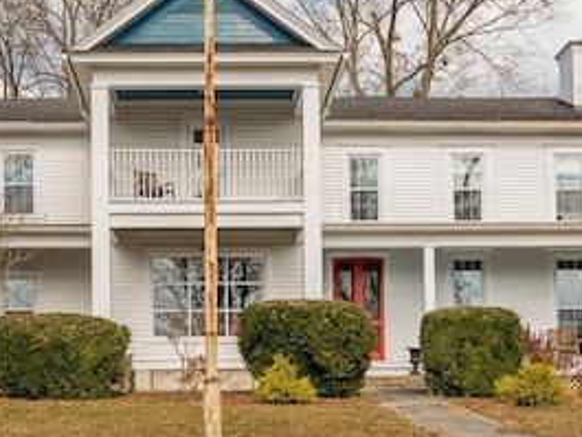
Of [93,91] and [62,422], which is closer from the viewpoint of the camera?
[62,422]

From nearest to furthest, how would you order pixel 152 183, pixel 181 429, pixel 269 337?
pixel 181 429, pixel 269 337, pixel 152 183

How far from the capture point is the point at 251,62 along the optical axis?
668 inches

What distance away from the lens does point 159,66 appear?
1700 cm

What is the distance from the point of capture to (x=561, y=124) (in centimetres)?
2059

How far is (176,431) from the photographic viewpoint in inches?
437

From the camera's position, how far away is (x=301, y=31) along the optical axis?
680 inches

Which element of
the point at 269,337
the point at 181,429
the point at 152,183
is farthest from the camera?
the point at 152,183

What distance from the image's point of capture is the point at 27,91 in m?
33.3

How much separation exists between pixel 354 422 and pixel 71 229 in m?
8.14

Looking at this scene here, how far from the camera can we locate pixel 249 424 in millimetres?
11606

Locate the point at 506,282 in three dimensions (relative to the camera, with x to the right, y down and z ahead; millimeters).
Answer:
(4856, 1462, 20903)

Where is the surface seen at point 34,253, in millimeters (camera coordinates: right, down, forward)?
(-5692, 776, 19326)

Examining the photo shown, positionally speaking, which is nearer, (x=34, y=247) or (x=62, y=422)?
(x=62, y=422)

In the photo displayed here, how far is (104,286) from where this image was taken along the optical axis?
16883 millimetres

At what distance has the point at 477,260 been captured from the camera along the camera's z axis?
68.4 ft

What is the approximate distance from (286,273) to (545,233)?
541cm

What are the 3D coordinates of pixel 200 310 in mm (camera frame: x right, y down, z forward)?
(-1959, 1999, 19197)

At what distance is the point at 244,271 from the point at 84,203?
3.84 metres

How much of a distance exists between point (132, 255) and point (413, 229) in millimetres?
5997

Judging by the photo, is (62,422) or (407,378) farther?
(407,378)

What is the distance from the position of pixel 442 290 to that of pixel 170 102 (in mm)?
7455

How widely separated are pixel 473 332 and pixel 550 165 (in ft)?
23.2
